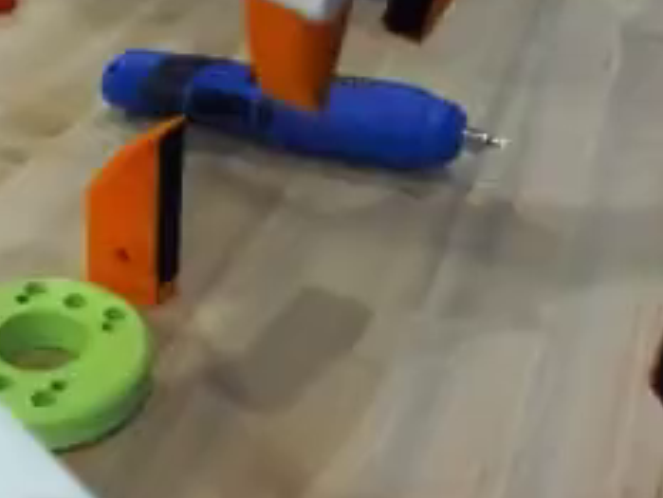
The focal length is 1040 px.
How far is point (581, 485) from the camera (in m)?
0.39
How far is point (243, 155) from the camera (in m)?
0.58
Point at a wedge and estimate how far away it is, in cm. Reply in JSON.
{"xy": [135, 209], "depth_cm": 44.2}
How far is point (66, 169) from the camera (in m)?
0.56
